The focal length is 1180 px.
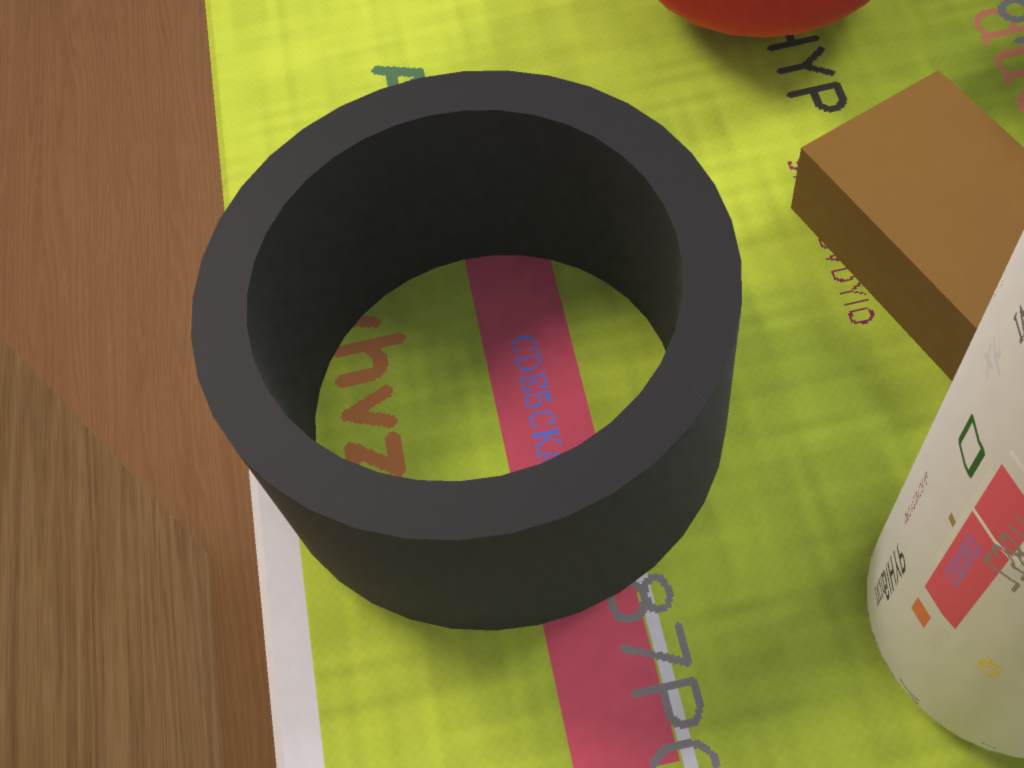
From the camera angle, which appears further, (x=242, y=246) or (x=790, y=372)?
(x=790, y=372)

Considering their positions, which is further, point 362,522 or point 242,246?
point 242,246

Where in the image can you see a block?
(919,209)

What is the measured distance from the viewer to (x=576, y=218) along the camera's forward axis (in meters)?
0.242

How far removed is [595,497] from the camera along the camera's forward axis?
18.1cm

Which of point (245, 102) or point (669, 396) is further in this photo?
point (245, 102)

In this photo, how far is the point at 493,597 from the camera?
206mm

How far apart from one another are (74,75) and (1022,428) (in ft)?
4.844

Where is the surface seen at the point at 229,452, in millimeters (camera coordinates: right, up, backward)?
(-279, -68, -1159)

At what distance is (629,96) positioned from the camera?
0.281 metres

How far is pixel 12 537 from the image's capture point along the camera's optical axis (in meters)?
0.708

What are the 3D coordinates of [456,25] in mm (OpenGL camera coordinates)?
(-14, 91, -298)

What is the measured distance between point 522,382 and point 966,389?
115mm

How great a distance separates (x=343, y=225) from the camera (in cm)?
23.4

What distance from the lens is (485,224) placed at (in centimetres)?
25.3

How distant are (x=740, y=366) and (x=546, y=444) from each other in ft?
0.143

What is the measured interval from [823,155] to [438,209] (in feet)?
0.263

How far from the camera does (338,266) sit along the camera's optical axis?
9.50 inches
